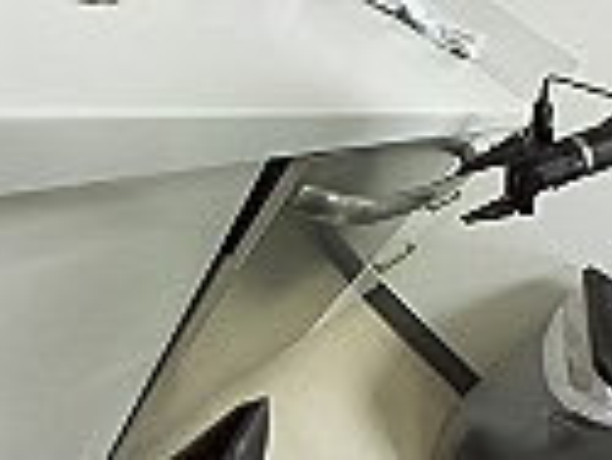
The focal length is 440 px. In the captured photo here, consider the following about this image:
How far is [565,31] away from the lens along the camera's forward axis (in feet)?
3.776

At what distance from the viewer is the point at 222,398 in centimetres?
111.8

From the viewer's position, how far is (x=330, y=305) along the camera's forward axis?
3.995 feet

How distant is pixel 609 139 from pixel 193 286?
0.577 metres

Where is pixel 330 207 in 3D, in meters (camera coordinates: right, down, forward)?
(0.025, -0.022, 0.443)

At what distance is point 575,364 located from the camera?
0.879 m

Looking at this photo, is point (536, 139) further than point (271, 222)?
Yes

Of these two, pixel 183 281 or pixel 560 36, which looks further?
pixel 560 36

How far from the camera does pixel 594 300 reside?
988mm

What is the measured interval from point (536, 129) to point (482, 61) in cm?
76.6

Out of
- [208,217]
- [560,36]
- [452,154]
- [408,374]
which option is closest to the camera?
[208,217]

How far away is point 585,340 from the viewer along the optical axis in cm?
89.6

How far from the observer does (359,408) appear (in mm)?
1311

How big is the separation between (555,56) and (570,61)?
0.132ft

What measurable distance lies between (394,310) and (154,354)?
4.004ft

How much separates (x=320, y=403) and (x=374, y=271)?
0.411m

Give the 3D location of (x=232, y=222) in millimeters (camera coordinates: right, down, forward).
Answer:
(-66, -7, 408)

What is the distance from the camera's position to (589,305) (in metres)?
0.982

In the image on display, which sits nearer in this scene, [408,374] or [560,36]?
[560,36]

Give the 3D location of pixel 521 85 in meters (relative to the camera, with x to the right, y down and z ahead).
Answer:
(0.615, -0.413, 1.233)

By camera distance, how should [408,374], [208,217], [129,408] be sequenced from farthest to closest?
1. [408,374]
2. [129,408]
3. [208,217]

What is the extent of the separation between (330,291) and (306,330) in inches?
11.15

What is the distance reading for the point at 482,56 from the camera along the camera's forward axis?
4.158ft
